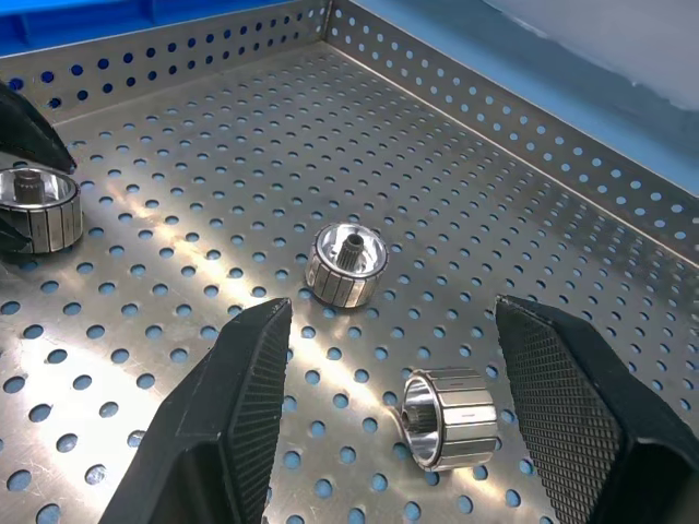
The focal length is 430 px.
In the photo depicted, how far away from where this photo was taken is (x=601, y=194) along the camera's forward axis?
0.365 m

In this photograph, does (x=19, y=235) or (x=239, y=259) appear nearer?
(x=19, y=235)

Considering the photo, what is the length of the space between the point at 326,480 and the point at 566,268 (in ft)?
0.739

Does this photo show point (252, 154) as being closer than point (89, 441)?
No

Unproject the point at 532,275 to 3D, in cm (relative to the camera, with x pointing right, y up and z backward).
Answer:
(12.5, -1.0, -28.5)

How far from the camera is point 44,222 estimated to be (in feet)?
0.601

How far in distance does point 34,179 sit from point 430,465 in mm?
199

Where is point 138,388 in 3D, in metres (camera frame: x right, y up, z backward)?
(-0.080, -0.050, -0.169)

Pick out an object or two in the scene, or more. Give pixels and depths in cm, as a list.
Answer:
- roller (451, 417): 15.2 cm

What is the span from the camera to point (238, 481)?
64mm

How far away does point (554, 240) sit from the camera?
319mm

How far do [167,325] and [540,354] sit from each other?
6.18 inches

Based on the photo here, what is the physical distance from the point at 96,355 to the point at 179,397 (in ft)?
0.430

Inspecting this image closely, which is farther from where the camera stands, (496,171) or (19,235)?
(496,171)

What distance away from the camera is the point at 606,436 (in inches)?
2.42

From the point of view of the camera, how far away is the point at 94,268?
19.9 centimetres

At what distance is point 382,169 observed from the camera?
32.0cm

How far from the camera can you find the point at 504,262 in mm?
286
